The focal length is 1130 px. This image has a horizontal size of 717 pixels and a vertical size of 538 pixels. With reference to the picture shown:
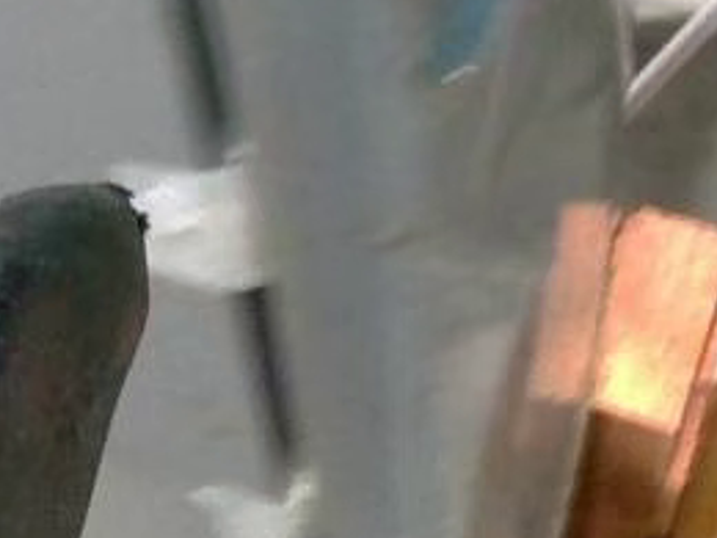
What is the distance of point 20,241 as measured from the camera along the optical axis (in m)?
0.08

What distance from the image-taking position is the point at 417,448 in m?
0.30

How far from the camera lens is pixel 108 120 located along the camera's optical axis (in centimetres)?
22.9

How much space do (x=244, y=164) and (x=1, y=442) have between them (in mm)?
161

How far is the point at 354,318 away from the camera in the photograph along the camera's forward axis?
26.1cm

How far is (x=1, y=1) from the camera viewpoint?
0.21m

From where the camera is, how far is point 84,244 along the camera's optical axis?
0.09 metres

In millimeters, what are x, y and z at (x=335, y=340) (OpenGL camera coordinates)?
(-5, -17, -268)

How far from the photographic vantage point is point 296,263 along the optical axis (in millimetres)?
248

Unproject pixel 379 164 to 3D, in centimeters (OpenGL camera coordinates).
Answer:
(0.4, 2.1, -22.6)

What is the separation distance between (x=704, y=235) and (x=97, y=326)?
0.82 meters

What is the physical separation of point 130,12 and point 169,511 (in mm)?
194

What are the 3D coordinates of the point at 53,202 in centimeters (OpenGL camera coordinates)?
(-2.4, 0.5, -9.1)

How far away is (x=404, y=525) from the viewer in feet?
1.08

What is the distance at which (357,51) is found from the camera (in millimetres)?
204

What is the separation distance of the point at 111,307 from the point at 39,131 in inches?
6.01

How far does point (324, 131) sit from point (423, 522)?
0.15 m
